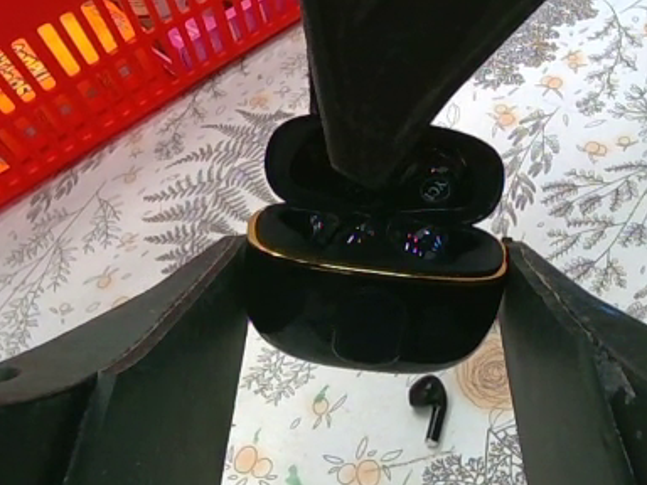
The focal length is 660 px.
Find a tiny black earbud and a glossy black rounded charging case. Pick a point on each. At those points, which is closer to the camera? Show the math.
Tiny black earbud: at (425, 394), depth ~ 31.3 cm
Glossy black rounded charging case: at (366, 278), depth ~ 12.5 cm
Comparison: 12.5 < 31.3
Closer: glossy black rounded charging case
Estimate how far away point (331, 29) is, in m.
0.128
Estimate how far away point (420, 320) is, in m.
0.129
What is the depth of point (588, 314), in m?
0.098
